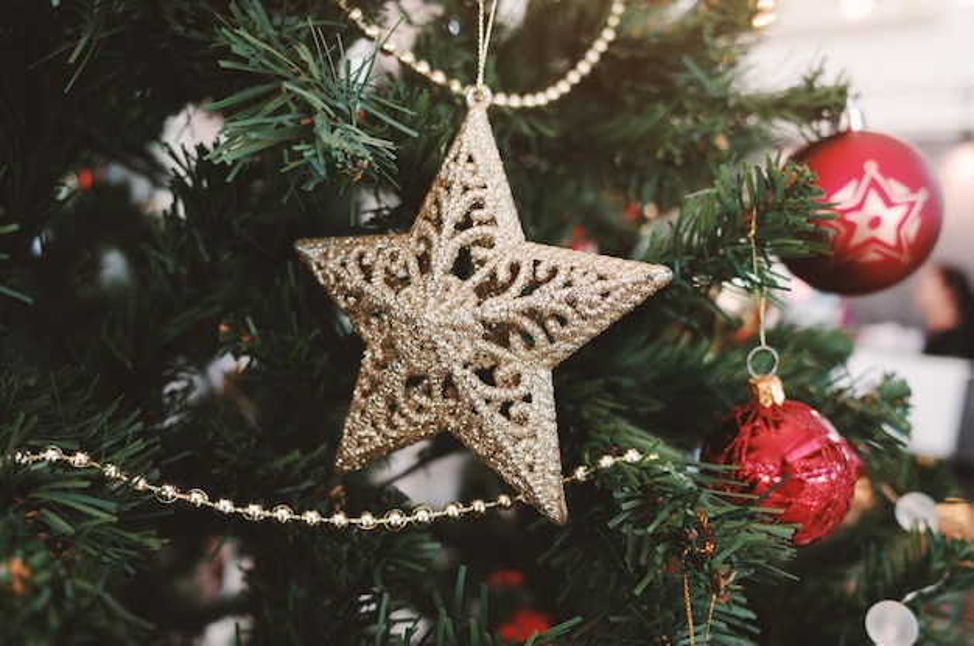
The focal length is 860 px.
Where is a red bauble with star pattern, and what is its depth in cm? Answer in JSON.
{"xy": [870, 212], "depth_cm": 34.2}
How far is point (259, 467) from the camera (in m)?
0.318
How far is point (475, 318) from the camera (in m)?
0.297
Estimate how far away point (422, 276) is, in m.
0.305
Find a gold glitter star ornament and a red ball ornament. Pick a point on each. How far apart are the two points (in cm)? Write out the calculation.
Gold glitter star ornament: at (470, 323), depth ≈ 29.7 cm
Red ball ornament: at (786, 459), depth ≈ 30.7 cm
Offset across the image ≈ 12.3 cm
Depth offset = 30.7 - 29.7 = 1.0 cm
Distance = sqrt(offset across the image^2 + depth offset^2) = sqrt(12.3^2 + 1.0^2) = 12.3 cm
